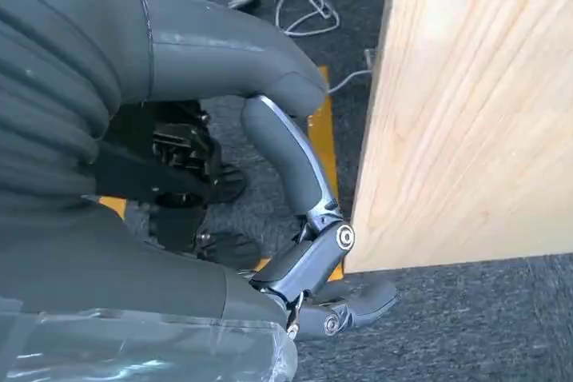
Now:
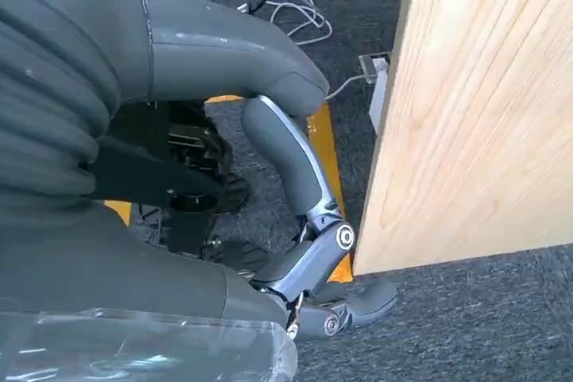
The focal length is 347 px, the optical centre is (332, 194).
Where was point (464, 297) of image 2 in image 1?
[453, 301]
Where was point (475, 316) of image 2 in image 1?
[462, 320]
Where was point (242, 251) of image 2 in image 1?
[235, 243]
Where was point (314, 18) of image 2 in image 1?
[321, 8]
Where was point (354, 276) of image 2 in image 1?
[344, 274]
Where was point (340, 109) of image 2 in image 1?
[342, 104]
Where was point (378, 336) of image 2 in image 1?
[364, 335]
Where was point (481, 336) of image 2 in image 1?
[467, 341]
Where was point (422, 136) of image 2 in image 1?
[408, 147]
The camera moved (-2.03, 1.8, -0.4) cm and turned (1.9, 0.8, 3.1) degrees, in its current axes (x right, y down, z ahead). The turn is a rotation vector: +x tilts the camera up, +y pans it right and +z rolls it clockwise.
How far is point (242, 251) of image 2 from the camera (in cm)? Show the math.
In image 1: (235, 243)
Lens distortion: small
Without the rotation = (235, 243) rotated by (-1.9, -0.8, -3.1) degrees = (232, 260)
Parallax in x = 232 − 242 = -10 px
Pixels from centre = 232 − 332 = -100 px
Depth = (focal length × move right − pixels from centre × move ahead) / parallax = (347 × (-2.03) − (-100) × (-0.4)) / (-10) = (-704.41 − 40) / (-10) = -744.41 / (-10) = 74.4 cm
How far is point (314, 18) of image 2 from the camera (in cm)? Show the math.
In image 1: (321, 8)
Lens distortion: small
Without the rotation = (321, 8) rotated by (-1.9, -0.8, -3.1) degrees = (307, 23)
Parallax in x = 307 − 314 = -7 px, too small to triangulate
Depth by eye ≈ 112.5 cm
